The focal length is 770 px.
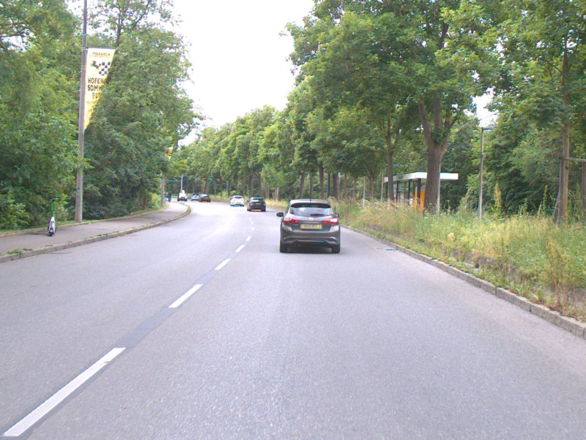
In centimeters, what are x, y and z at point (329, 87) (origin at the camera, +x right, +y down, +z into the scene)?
(128, -440, 2687)

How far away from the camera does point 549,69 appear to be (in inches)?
603

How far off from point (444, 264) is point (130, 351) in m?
10.8

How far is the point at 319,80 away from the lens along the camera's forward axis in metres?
27.4

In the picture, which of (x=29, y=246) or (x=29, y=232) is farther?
(x=29, y=232)

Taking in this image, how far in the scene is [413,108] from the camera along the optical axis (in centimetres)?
3114

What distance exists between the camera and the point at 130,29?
47203 mm

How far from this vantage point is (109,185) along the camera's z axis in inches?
1561

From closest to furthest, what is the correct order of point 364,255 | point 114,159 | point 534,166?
point 364,255 → point 114,159 → point 534,166

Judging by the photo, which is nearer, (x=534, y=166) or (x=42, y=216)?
(x=42, y=216)

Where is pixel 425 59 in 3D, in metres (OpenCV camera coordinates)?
(4.75, -5.48, 27.31)

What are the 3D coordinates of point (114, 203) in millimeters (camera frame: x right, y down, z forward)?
(-9709, -877, 42922)

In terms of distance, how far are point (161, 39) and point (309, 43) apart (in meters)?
20.3

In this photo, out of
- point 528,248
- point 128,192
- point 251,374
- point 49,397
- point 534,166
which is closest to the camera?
point 49,397

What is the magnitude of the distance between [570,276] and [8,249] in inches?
589

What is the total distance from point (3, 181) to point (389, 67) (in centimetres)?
1522

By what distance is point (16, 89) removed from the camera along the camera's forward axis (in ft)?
74.2

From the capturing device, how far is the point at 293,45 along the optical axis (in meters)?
27.6

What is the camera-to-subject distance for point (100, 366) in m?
7.33

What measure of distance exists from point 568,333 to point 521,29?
691cm

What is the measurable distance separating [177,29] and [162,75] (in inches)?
183

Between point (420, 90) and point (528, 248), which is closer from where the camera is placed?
point (528, 248)

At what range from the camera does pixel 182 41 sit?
49763mm
